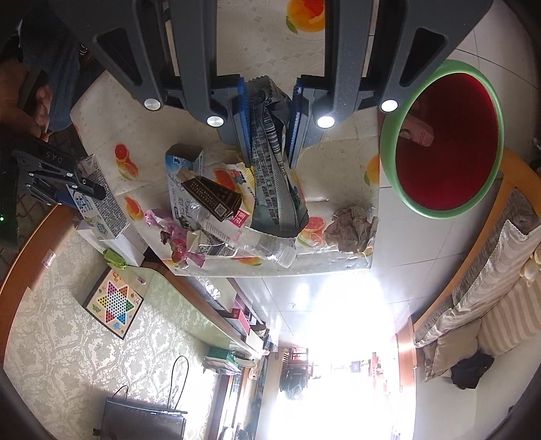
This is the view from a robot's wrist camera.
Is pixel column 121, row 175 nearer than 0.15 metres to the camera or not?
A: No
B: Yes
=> A: No
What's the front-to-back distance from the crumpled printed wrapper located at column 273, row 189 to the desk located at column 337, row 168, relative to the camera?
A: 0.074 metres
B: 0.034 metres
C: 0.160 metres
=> C: 0.160 metres
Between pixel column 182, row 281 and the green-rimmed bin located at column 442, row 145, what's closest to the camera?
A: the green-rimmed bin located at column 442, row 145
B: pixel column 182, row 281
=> A: the green-rimmed bin located at column 442, row 145
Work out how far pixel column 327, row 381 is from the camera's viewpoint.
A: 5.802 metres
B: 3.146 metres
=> B: 3.146 metres
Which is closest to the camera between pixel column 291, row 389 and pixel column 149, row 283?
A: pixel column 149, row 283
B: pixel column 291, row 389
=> A: pixel column 149, row 283
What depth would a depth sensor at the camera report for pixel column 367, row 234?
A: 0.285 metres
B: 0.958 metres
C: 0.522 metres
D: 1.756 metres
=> A: 0.285 metres
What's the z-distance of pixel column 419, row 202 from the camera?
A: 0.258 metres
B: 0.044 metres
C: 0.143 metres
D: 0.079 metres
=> A: 0.258 metres
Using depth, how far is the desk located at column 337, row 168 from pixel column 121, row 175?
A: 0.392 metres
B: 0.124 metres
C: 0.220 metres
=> A: 0.392 metres
